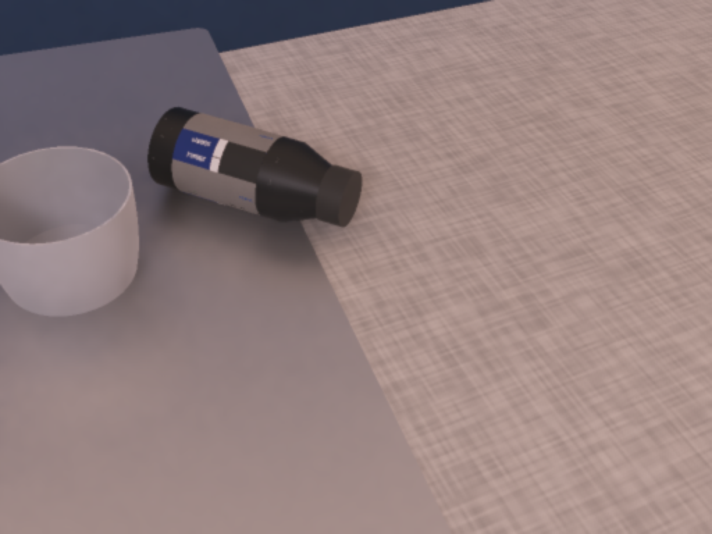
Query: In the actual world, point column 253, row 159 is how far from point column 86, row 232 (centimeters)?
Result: 9.6
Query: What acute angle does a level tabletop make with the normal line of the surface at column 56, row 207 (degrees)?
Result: 8
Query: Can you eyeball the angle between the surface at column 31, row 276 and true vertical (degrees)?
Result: 3
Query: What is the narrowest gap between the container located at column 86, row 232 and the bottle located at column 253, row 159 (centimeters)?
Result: 2.9
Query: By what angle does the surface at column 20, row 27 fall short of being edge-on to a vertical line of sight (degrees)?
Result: 0
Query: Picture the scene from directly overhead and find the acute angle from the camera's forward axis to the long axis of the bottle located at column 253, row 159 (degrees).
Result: 68
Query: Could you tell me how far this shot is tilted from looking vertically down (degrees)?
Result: 47
